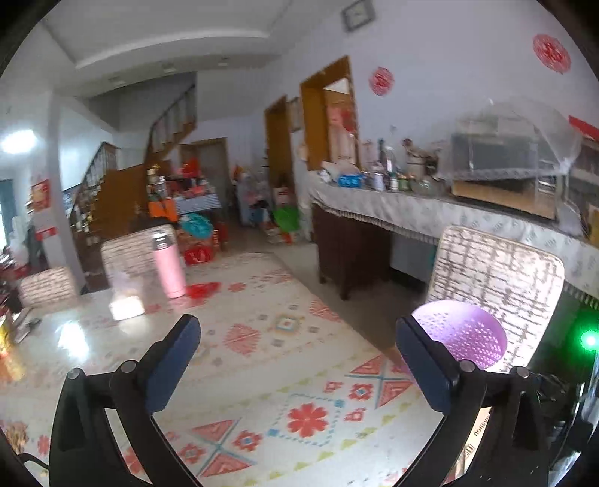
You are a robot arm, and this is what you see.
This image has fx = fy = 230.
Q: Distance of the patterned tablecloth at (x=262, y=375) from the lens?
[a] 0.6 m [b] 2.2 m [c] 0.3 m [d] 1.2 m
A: [c] 0.3 m
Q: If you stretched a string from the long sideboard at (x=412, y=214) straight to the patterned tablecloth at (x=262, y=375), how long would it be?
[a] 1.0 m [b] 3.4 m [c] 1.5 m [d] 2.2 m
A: [a] 1.0 m
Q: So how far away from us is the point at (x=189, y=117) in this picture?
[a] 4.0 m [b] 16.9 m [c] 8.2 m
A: [a] 4.0 m
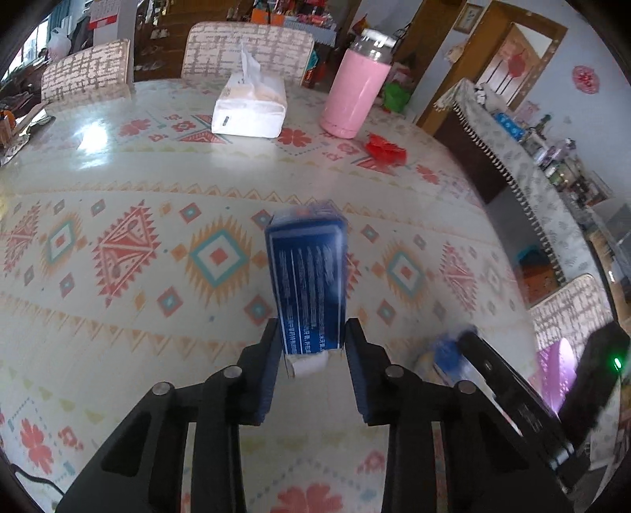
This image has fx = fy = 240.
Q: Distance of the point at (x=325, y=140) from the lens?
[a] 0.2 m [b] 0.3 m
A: [b] 0.3 m
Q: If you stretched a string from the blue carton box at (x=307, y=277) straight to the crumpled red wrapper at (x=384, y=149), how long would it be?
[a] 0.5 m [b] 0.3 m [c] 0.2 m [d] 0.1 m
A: [b] 0.3 m
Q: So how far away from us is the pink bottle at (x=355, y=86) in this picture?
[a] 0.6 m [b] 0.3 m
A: [b] 0.3 m
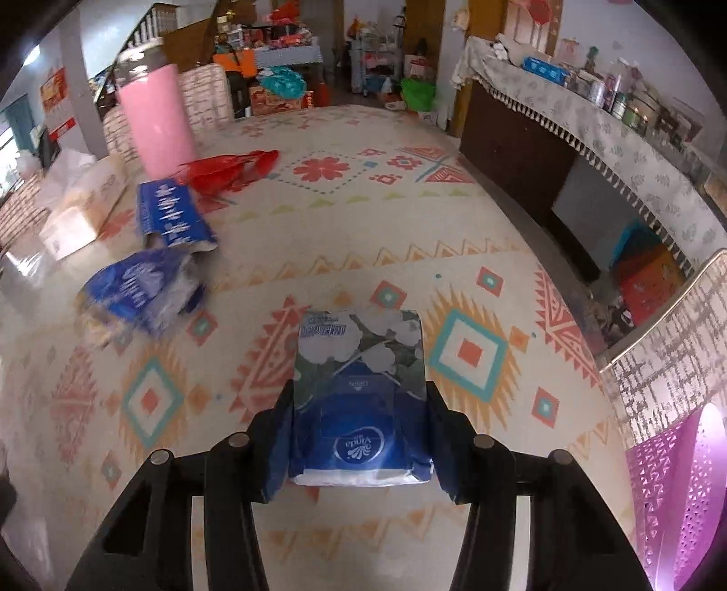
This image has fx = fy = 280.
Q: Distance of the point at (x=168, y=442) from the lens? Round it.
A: 0.1 m
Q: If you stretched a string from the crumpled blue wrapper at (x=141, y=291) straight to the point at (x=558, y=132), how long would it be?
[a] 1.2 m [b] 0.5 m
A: [a] 1.2 m
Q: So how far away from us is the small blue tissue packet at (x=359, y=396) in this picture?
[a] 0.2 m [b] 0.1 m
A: [b] 0.1 m
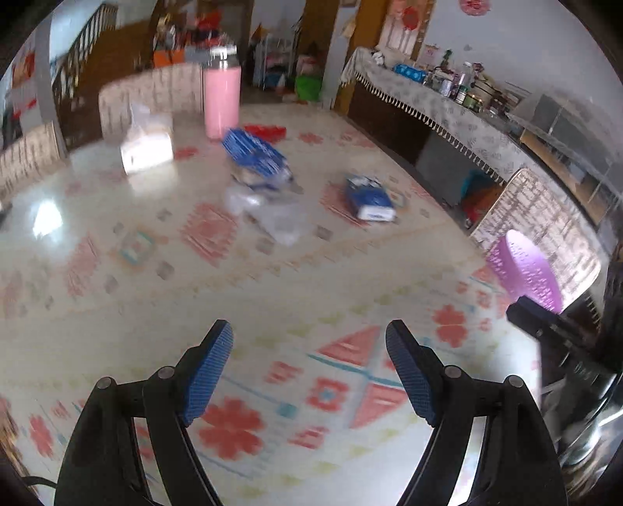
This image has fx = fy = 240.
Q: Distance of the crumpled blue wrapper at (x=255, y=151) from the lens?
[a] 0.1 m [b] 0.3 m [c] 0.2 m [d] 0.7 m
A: [b] 0.3 m
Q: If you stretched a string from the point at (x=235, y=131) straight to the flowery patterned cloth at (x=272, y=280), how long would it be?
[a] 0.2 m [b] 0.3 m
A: [b] 0.3 m
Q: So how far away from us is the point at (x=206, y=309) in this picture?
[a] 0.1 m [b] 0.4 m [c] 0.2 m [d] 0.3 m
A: [c] 0.2 m
